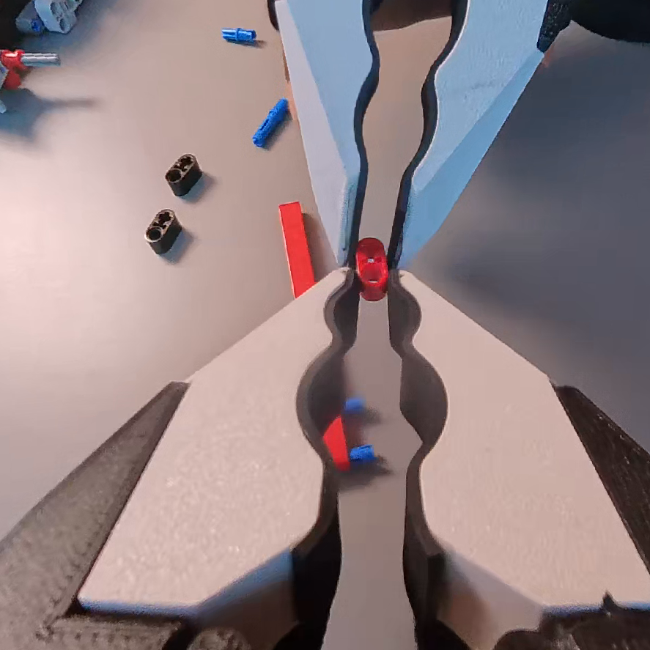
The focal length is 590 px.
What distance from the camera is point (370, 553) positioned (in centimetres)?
16.8

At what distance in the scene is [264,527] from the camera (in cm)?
7.3

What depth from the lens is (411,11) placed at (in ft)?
0.63

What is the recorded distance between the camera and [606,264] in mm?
201

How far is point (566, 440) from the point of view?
83 millimetres

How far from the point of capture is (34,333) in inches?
8.61

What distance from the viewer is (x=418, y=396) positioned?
0.10 meters

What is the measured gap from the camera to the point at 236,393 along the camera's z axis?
0.10 m

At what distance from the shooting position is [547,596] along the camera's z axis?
0.06 m
